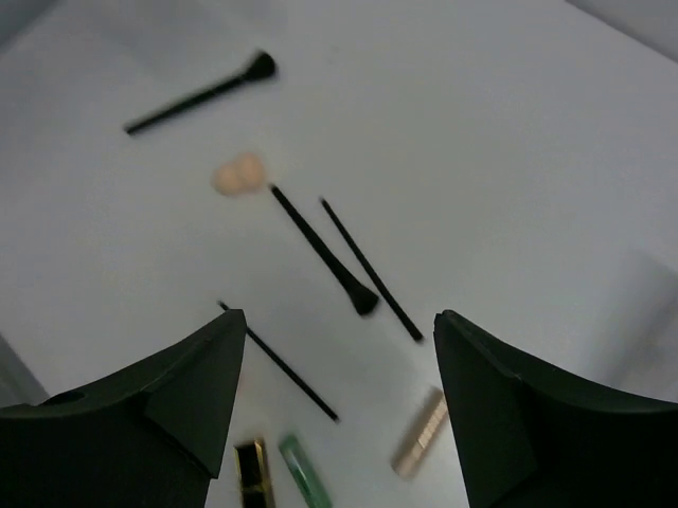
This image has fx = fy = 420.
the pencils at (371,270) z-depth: 40.9 cm.
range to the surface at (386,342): 39.2 cm.
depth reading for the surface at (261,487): 35.5 cm.
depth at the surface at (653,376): 35.7 cm.
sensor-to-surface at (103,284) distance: 43.4 cm.
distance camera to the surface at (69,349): 41.9 cm.
